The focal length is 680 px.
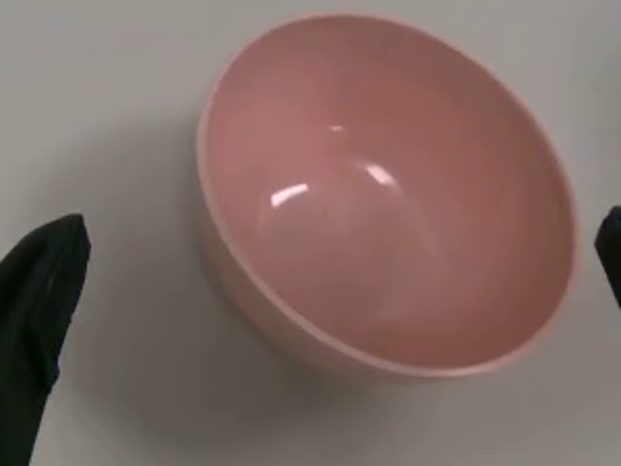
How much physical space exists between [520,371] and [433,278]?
66 millimetres

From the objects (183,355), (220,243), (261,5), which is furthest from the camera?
(261,5)

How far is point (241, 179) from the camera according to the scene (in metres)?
0.281

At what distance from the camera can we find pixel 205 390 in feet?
0.856

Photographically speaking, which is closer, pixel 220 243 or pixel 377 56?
pixel 220 243

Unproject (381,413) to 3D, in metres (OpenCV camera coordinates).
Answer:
(0.030, 0.076, 0.282)

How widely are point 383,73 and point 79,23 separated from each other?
0.479 ft

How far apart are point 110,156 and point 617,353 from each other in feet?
0.866

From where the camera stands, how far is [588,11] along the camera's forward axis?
48.3 cm

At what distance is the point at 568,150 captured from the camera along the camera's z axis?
40.4 cm

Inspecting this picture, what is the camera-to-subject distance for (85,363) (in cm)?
25.0

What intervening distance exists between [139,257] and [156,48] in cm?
11.3

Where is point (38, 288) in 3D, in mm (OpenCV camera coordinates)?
(-43, 9, 106)

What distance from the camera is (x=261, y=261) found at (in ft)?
0.927

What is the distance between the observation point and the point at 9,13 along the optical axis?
0.313m

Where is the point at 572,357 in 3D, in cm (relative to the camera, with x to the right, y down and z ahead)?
(12.8, 6.1, 33.2)

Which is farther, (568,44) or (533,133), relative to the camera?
(568,44)

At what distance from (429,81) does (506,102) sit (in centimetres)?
3.3

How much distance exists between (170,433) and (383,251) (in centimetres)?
12.2

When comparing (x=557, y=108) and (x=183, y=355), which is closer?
(x=183, y=355)

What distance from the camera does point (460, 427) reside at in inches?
11.50

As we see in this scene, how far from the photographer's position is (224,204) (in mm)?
273

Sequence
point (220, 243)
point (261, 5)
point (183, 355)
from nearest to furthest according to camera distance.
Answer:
point (220, 243) < point (183, 355) < point (261, 5)
